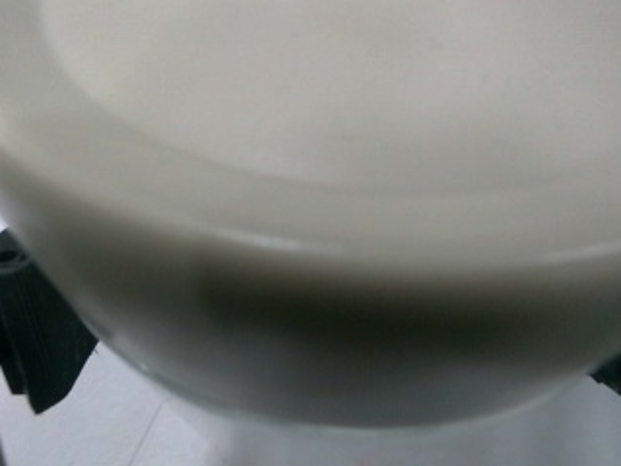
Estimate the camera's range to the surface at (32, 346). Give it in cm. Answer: 6.9 cm
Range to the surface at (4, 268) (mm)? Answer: 66 mm
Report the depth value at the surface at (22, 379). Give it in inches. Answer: 2.8 in
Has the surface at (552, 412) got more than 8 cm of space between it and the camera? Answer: yes
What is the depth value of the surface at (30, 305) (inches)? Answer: 2.7 in
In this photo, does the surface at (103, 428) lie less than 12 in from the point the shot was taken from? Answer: yes
